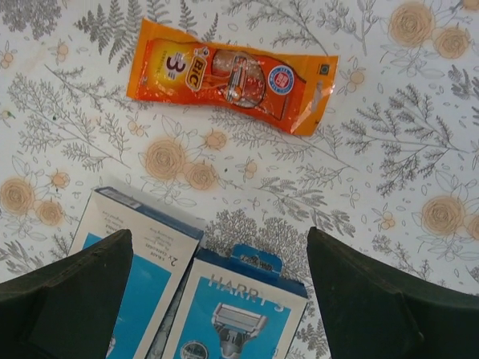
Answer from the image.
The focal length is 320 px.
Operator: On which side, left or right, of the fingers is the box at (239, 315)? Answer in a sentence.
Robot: With respect to the fingers, the box at (239, 315) is located on the right.
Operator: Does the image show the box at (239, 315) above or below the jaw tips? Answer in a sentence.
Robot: In the image, the box at (239, 315) is below the jaw tips.
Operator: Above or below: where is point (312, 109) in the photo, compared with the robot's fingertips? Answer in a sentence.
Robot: Point (312, 109) appears above the robot's fingertips in the photo.
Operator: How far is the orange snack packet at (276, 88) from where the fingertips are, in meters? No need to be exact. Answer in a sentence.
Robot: Measured from the fingertips, the orange snack packet is 0.18 metres away.
